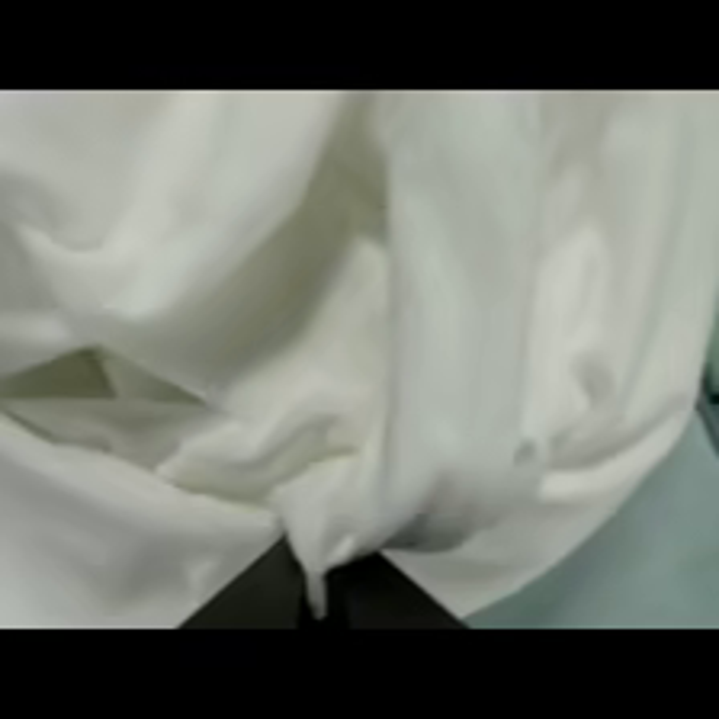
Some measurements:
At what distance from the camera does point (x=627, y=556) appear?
roughly 22.2 cm

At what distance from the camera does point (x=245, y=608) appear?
roughly 13.9 cm

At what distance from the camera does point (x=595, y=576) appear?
roughly 22.2 cm

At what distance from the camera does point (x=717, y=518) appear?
roughly 21.9 cm

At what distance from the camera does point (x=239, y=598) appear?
roughly 14.3 cm

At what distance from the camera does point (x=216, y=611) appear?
roughly 13.8 cm

